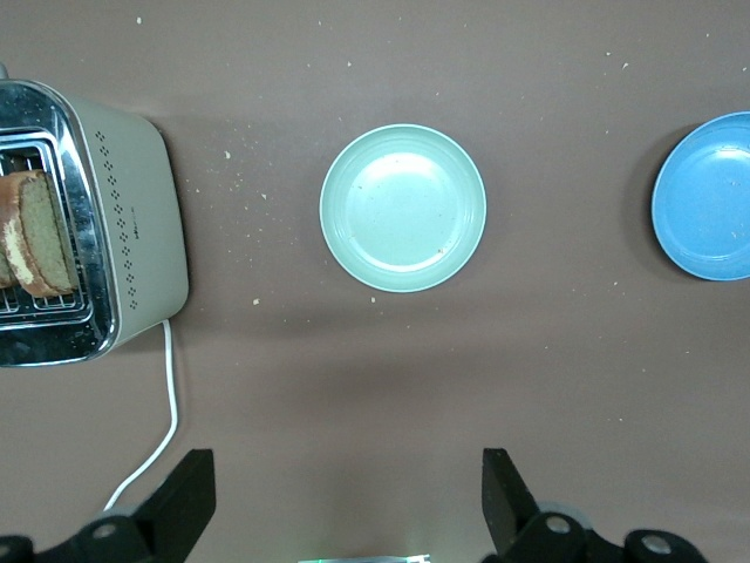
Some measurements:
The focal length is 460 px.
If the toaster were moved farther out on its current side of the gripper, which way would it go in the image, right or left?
Left
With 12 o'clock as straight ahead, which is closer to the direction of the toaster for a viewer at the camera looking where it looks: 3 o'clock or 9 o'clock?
9 o'clock
